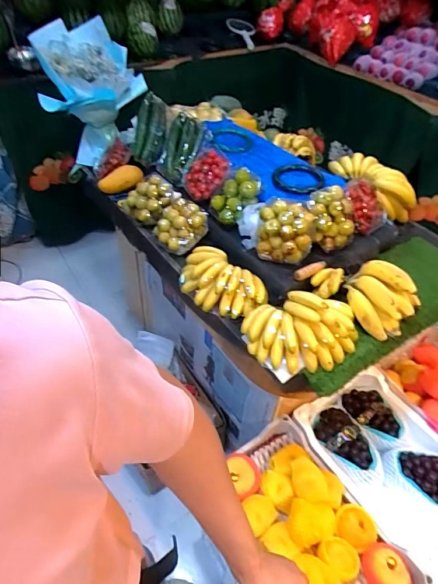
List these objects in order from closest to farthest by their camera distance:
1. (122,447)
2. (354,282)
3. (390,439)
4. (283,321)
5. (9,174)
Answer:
(122,447) < (283,321) < (354,282) < (390,439) < (9,174)

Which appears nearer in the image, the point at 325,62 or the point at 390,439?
the point at 390,439

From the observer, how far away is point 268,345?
875 mm

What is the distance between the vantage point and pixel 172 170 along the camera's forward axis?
1.27 metres

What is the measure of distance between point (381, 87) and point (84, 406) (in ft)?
8.35

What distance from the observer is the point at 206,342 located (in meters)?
1.42

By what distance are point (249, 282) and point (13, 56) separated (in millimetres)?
1960

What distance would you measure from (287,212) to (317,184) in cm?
24.5

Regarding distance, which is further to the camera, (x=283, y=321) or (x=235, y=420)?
(x=235, y=420)

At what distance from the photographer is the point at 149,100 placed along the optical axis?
1.40 m

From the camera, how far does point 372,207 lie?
114.4 cm

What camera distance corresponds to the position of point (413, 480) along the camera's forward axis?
1.12 meters

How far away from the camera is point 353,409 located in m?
1.28

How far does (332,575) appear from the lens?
0.91 metres

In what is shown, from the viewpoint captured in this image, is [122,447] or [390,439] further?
[390,439]

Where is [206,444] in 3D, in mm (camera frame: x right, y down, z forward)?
(-15, 184, 474)

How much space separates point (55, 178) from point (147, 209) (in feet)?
4.55

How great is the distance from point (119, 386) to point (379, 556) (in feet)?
3.31

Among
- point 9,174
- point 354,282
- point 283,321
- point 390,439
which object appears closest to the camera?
point 283,321

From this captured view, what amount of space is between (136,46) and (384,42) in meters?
1.46

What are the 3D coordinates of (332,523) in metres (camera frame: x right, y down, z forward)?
(0.280, 0.574, 0.977)

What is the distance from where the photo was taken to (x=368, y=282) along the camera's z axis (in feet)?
3.22

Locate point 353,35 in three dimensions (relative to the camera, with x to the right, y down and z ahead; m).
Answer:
(0.787, -1.505, 2.359)
